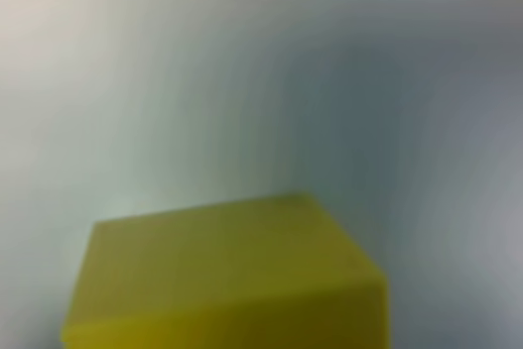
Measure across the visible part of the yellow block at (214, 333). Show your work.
Physical span: about 4.2 cm
Edges: (63, 333), (388, 333)
Span in pixels = 388 - 63 = 325 px
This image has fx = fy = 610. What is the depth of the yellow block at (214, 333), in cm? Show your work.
Depth = focal length * physical span / span in pixels = 610 * 4.2 / 325 = 7.9 cm
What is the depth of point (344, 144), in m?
0.113
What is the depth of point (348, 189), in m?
0.116
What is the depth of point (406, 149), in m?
0.115
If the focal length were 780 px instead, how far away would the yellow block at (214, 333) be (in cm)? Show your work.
Depth = focal length * physical span / span in pixels = 780 * 4.2 / 325 = 10.1 cm
